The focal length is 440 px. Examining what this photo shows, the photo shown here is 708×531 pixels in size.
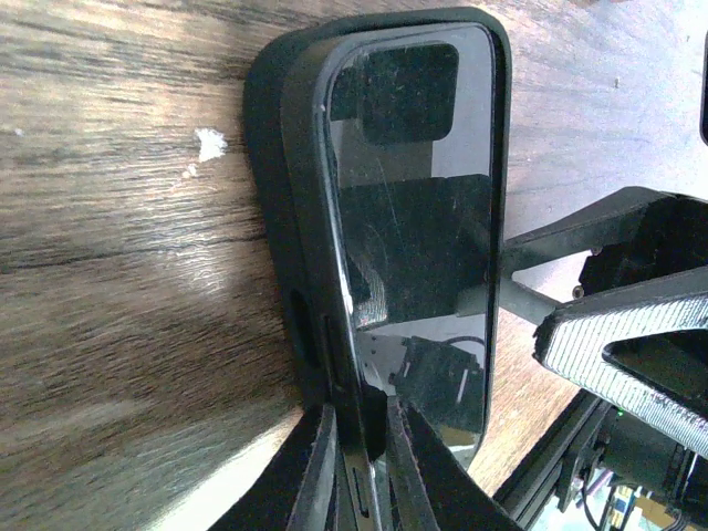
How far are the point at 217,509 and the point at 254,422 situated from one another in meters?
0.02

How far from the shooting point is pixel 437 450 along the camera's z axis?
0.07 m

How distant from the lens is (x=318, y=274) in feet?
0.25

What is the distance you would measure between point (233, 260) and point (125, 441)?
0.04 meters

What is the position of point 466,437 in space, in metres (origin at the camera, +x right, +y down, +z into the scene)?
(0.034, 0.054, 0.138)

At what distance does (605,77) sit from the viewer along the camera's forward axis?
20.3 cm

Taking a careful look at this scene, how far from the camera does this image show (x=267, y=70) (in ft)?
0.23

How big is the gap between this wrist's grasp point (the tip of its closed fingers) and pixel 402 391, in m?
0.01

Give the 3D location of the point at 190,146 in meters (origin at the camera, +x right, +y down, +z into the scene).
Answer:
(-0.027, -0.019, 0.068)

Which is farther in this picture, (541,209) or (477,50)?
(541,209)

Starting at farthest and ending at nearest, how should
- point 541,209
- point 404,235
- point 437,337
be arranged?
point 541,209 > point 437,337 > point 404,235

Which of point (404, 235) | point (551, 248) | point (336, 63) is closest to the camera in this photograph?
point (336, 63)

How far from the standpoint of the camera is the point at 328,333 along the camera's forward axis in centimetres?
8.0

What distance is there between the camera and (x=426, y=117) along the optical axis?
0.08 m

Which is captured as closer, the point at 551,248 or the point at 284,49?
the point at 284,49

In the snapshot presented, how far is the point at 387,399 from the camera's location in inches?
3.73

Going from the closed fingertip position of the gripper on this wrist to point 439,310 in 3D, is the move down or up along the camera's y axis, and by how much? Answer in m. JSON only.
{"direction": "up", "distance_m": 0.025}

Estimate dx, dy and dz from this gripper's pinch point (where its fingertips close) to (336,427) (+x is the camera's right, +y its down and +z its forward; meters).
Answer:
(-0.005, -0.001, -0.003)

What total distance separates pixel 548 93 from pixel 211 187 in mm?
139

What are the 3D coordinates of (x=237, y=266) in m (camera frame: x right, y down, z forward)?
(-0.022, -0.001, 0.080)

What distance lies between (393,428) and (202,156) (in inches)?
2.23

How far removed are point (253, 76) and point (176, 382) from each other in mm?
54

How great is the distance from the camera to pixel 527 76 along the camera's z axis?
145mm

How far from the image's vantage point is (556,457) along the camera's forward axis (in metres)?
0.34

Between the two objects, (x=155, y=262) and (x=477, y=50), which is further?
(x=477, y=50)

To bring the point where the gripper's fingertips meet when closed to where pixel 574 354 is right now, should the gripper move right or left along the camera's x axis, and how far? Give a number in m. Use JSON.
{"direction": "right", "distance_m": 0.054}

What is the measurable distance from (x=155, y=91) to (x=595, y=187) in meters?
0.24
